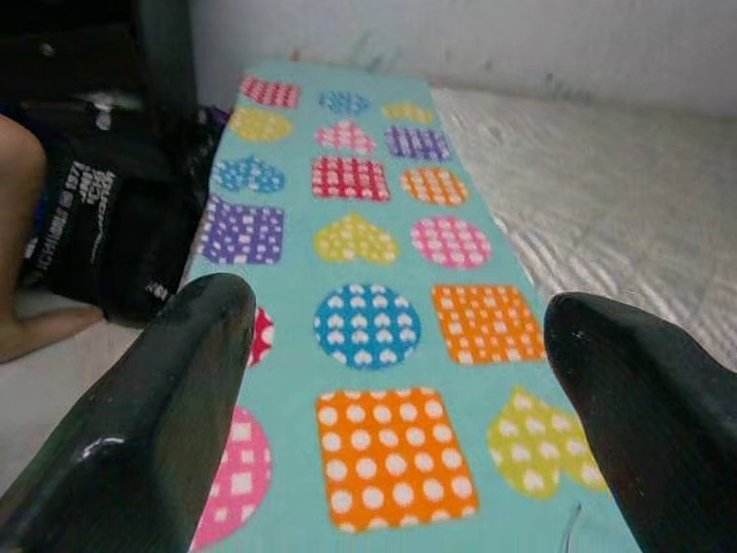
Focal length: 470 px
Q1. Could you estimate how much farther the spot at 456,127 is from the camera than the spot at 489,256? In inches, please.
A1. 14.4 inches

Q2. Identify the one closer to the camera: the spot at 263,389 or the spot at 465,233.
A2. The spot at 263,389

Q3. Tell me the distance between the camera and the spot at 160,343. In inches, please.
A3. 2.8 inches

